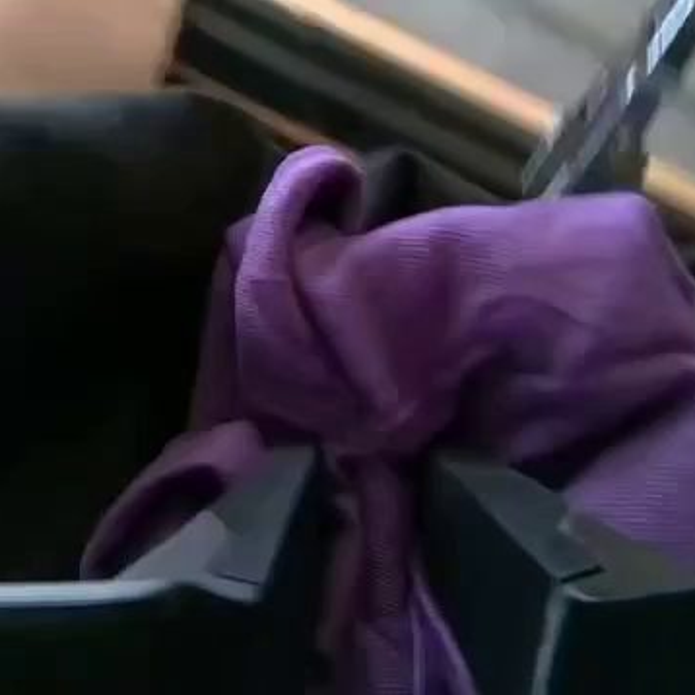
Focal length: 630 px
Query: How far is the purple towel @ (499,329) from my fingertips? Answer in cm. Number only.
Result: 3.1
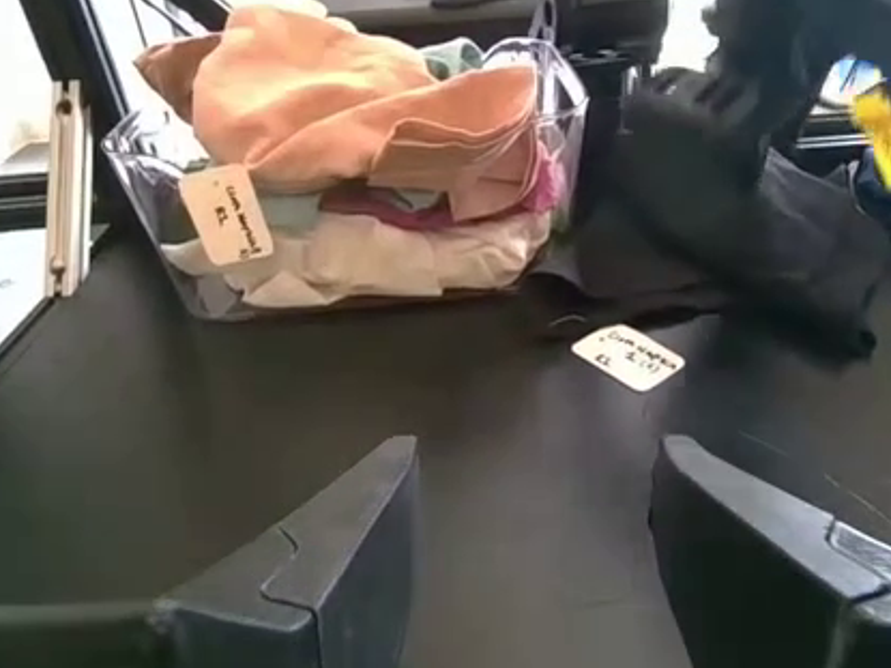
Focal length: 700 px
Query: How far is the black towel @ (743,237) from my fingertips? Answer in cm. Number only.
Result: 32.8
